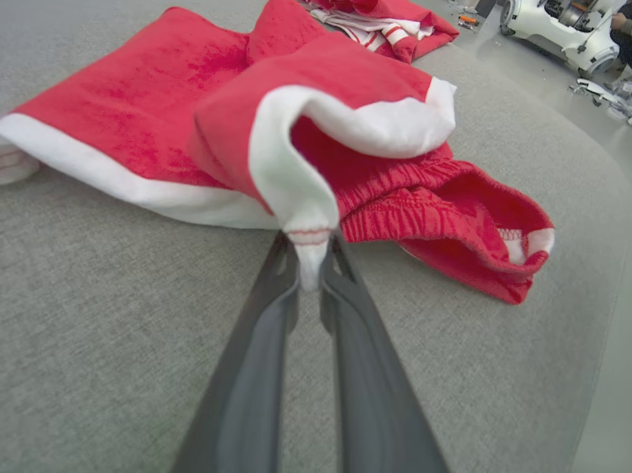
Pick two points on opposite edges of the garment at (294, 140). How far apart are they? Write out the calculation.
True size ≈ 25.2 cm
Edge pixels: (81, 70), (551, 225)
Apparent size = √((551 − 81)² + (225 − 70)²) = 495 px
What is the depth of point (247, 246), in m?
0.149
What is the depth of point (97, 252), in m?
0.127
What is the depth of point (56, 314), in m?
0.109
